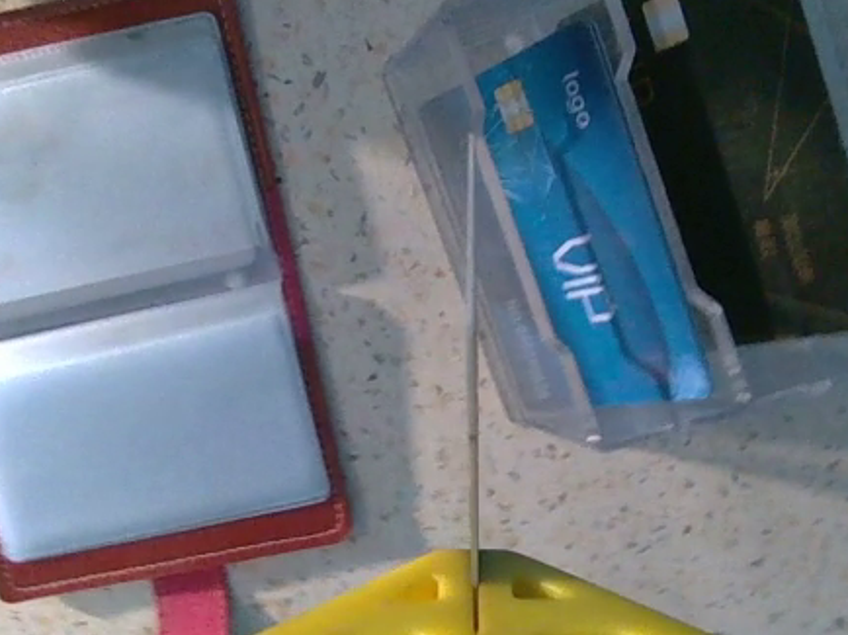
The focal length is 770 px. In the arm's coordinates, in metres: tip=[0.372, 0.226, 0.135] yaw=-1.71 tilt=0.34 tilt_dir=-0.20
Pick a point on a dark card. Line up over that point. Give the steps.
Dark card: pixel (759, 161)
Where the gripper would land: (465, 379)
Error right in the image ≈ 0.061 m
Error up in the image ≈ 0.056 m
Image right, in the arm's axes = (cos(yaw), sin(yaw)) = (cos(-1.71), sin(-1.71)) = (-0.139, -0.990)
Image up, in the arm's axes = (-sin(yaw), cos(yaw)) = (0.990, -0.139)
Move = error right × image right + error up × image up = 0.061 × (-0.139, -0.990) + 0.056 × (0.990, -0.139) = (0.047, -0.068) m
New position = tip + move = (0.372, 0.226) + (0.047, -0.068) = (0.419, 0.158) m
Length of the move = √(0.047² + (-0.068)²) = 0.083 m
Lined up before the move (within 0.02 m)? 0.083 ≥ 0.02, so no
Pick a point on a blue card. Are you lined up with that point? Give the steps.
Blue card: pixel (589, 243)
Where the gripper would land: (465, 379)
Error right in the image ≈ 0.028 m
Error up in the image ≈ 0.039 m
Image right, in the arm's axes = (cos(yaw), sin(yaw)) = (cos(-1.71), sin(-1.71)) = (-0.139, -0.990)
Image up, in the arm's axes = (-sin(yaw), cos(yaw)) = (0.990, -0.139)
Move = error right × image right + error up × image up = 0.028 × (-0.139, -0.990) + 0.039 × (0.990, -0.139) = (0.035, -0.033) m
New position = tip + move = (0.372, 0.226) + (0.035, -0.033) = (0.407, 0.193) m
Length of the move = √(0.035² + (-0.033)²) = 0.048 m
Lined up (within 0.02 m)? 0.048 ≥ 0.02, so no
